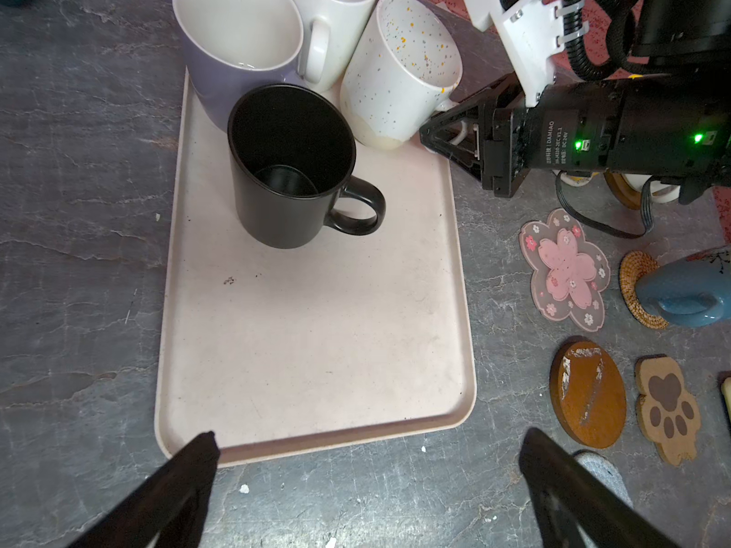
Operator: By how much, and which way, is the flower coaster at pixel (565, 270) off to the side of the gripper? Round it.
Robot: 10 in to the right
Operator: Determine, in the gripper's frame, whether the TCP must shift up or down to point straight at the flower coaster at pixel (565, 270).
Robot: down
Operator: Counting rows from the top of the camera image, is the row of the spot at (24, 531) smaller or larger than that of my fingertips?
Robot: larger
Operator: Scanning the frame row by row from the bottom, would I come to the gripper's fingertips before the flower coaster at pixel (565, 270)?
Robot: yes
